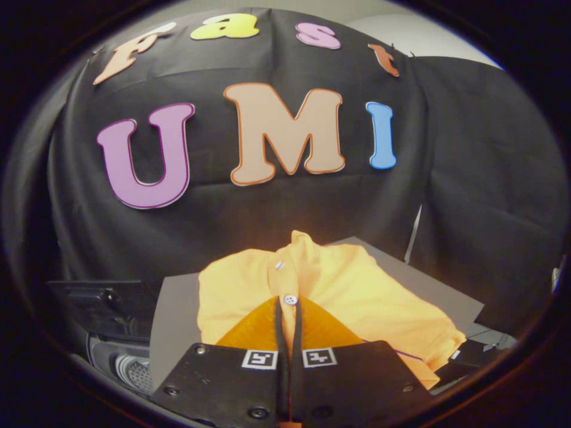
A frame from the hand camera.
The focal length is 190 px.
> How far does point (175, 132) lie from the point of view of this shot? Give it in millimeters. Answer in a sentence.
The range from the camera to point (175, 132) is 369 mm.
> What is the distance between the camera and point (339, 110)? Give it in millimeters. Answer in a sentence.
Point (339, 110) lies at roughly 485 mm from the camera.
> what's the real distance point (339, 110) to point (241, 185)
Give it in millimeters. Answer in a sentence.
The straight-line distance between point (339, 110) and point (241, 185) is 382 mm.
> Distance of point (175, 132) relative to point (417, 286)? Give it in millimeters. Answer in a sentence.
The estimated distance from point (175, 132) to point (417, 286) is 575 mm.
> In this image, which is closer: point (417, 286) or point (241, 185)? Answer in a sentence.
Looking at point (417, 286) and point (241, 185), the camera sits closer to point (417, 286).
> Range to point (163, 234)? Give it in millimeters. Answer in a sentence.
From the lens, point (163, 234) is about 462 mm away.
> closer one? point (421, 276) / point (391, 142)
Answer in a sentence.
Checking point (421, 276) against point (391, 142), the one with less depth is point (421, 276).
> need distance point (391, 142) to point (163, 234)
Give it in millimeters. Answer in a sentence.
The straight-line distance between point (391, 142) and point (163, 234) is 826 mm.
